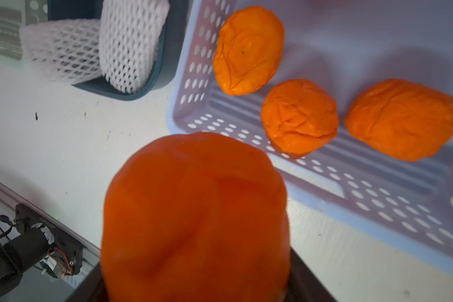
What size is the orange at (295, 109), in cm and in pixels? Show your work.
True size: about 5.9 cm
Edge pixels: (281, 83), (317, 148)
Apparent size = sqrt((317 - 281)^2 + (148 - 83)^2) = 74 px
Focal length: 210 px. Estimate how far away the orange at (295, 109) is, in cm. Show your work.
Depth = focal length * true size / apparent size = 210 * 5.9 / 74 = 16.7 cm
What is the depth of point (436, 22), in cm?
17.3
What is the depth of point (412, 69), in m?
0.184
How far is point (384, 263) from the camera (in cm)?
22.0
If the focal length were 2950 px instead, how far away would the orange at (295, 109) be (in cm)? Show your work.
Depth = focal length * true size / apparent size = 2950 * 5.9 / 74 = 235.2 cm
